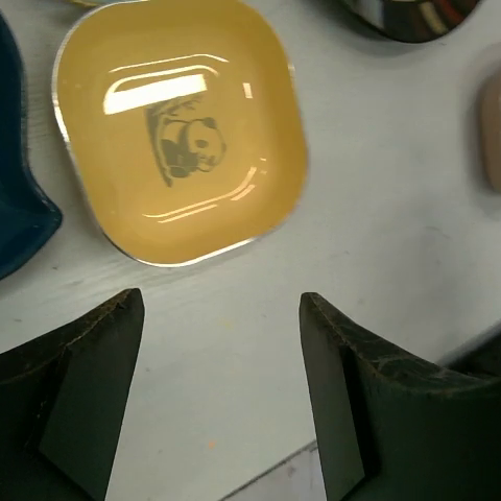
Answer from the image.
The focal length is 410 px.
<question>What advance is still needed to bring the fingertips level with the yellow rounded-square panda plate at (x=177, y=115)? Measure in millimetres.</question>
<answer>154 millimetres</answer>
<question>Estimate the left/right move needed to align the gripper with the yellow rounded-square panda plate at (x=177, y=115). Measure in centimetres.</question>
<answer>3.2 centimetres to the left</answer>
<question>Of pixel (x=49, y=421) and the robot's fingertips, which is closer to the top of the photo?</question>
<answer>the robot's fingertips</answer>
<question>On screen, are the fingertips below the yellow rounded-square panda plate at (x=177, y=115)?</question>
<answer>yes</answer>
